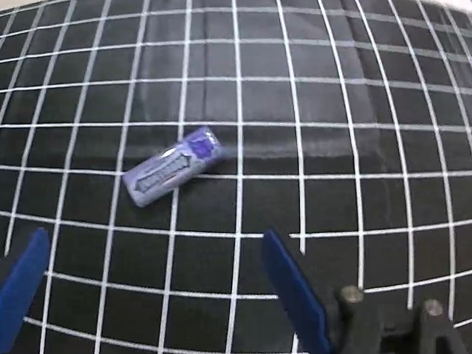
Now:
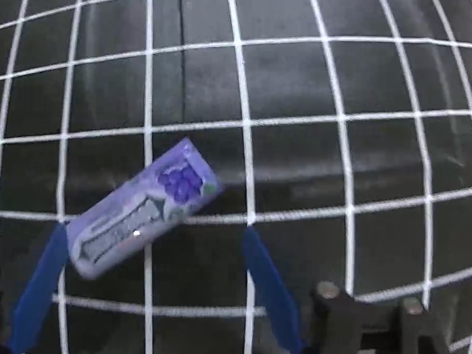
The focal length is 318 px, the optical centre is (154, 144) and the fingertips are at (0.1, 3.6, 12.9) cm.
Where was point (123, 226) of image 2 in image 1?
[165, 170]
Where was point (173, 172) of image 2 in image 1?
[197, 142]
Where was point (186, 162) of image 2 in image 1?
[205, 137]
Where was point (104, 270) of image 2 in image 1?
[148, 200]
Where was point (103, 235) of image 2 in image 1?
[151, 176]
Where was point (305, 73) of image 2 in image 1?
[277, 97]
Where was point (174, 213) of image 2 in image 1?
[196, 164]
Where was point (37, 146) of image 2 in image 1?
[104, 129]
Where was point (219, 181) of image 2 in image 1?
[223, 149]
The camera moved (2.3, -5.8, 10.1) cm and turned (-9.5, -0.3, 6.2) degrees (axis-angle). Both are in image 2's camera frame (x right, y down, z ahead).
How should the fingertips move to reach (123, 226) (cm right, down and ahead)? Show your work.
In image 1: (165, 170)
Lens distortion: small
Corrected for the turn = (165, 170) rotated by (9.5, 0.3, -6.2) degrees = (167, 116)
Disparity in y = 116 - 226 = -110 px
Pixels from centre = 116 - 144 = -28 px
Depth = (focal length * move down - pixels from centre * move ahead) / disparity = (318 * (-5.8) - (-28) * 10.1) / (-110) = (-1844.4 - (-282.8)) / (-110) = -1561.6 / (-110) = 14.2 cm
Right of the camera = (x - centre x) * depth / focal length = (123 - 154) * 14.2 / 318 = -1.4 cm
Down from the camera = (y - centre y) * depth / focal length = (226 - 144) * 14.2 / 318 = 3.7 cm
From the fingertips = (right, down, depth) - fingertips = (-1.4, 3.7, 14.2) - (0.1, 3.6, 12.9) = (-1.5, 0.1, 1.3) cm
Between the fingers? maybe
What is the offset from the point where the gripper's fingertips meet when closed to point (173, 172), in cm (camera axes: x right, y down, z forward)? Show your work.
In image 1: (197, 142)
Lens distortion: small
Corrected for the turn = (197, 142) rotated by (9.5, 0.3, -6.2) degrees = (196, 84)
Disparity in y = 84 - 172 = -88 px
Pixels from centre = 84 - 144 = -60 px
Depth = (focal length * move down - pixels from centre * move ahead) / disparity = (318 * (-5.8) - (-60) * 10.1) / (-88) = (-1844.4 - (-606)) / (-88) = -1238.4 / (-88) = 14.1 cm
Right of the camera = (x - centre x) * depth / focal length = (173 - 154) * 14.1 / 318 = 0.8 cm
Down from the camera = (y - centre y) * depth / focal length = (172 - 144) * 14.1 / 318 = 1.2 cm
From the fingertips = (right, down, depth) - fingertips = (0.8, 1.2, 14.1) - (0.1, 3.6, 12.9) = (0.7, -2.4, 1.2) cm
Between the fingers? no
